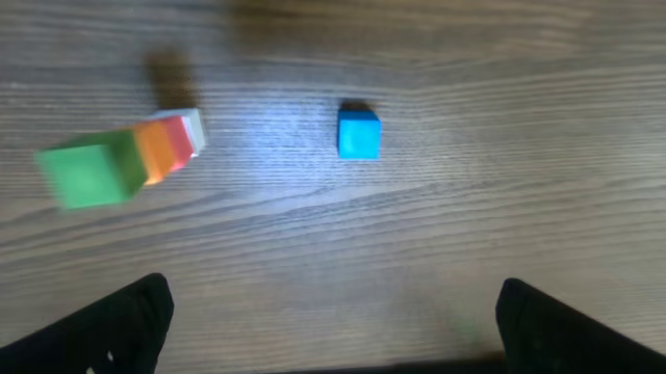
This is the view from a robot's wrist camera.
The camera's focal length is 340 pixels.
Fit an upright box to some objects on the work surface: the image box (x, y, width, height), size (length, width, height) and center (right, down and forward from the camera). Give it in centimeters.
1. blue cube: [338, 110, 43, 50], [2.9, 2.6, 2.7], [1.6, -3.7, 22.8] cm

